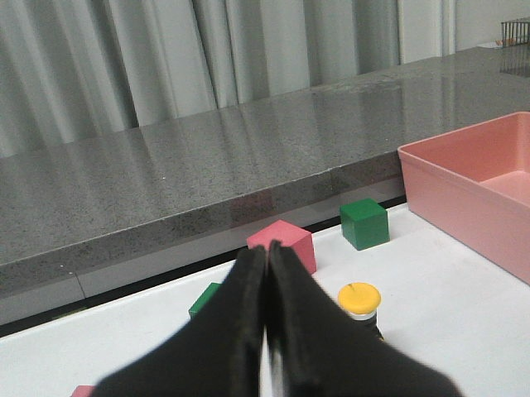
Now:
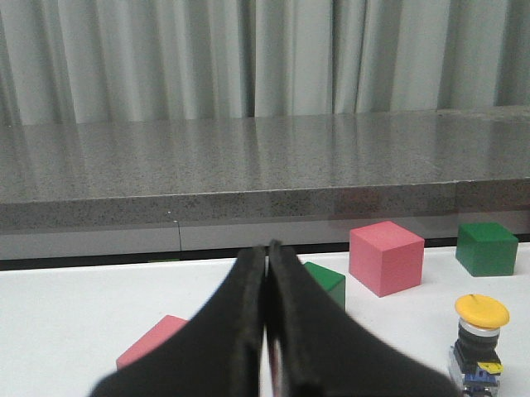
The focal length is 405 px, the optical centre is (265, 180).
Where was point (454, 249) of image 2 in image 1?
[340, 227]
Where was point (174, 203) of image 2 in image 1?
[65, 256]
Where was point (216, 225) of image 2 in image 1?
[116, 264]
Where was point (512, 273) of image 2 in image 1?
[388, 239]
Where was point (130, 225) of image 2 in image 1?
[22, 289]
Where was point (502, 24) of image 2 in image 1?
out of view
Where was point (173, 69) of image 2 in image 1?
[35, 92]
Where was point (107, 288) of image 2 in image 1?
[13, 361]
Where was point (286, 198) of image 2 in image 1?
[181, 222]
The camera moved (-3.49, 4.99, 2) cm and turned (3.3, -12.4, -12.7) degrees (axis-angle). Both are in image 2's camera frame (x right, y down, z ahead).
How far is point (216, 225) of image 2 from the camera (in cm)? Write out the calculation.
In image 1: (116, 264)
Lens distortion: small
Corrected for the turn = (116, 264) rotated by (-3.3, 12.4, 12.7) degrees = (192, 259)
Parallax in y = 259 - 225 = 34 px
Pixels from centre = 259 - 180 = 79 px
Depth = (focal length * move down - pixels from centre * move ahead) / parallax = (405 * 4.99 - 79 * 2) / 34 = (2020.95 - 158) / 34 = 1862.95 / 34 = 54.8 cm
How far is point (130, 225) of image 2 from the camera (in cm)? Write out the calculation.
In image 1: (22, 289)
Lens distortion: small
Corrected for the turn = (22, 289) rotated by (-3.3, 12.4, 12.7) degrees = (108, 259)
Parallax in y = 259 - 225 = 34 px
Pixels from centre = 259 - 180 = 79 px
Depth = (focal length * move down - pixels from centre * move ahead) / parallax = (405 * 4.99 - 79 * 2) / 34 = (2020.95 - 158) / 34 = 1862.95 / 34 = 54.8 cm
